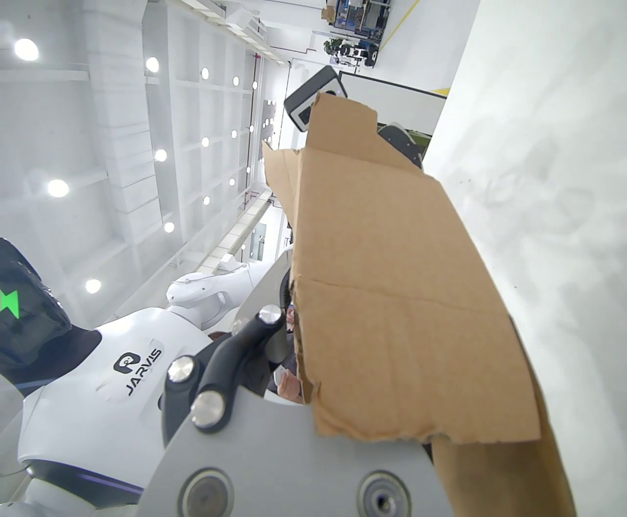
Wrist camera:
<question>distance from the carton at pixel (391, 294) to the spot at (301, 220)?</question>
<answer>43 mm.</answer>
<question>Which is farther out, the spot at (503, 197) or the carton at pixel (391, 294)?</question>
<answer>The spot at (503, 197).</answer>
<question>From the camera, how far is the spot at (301, 220)?</question>
<answer>93 mm.</answer>
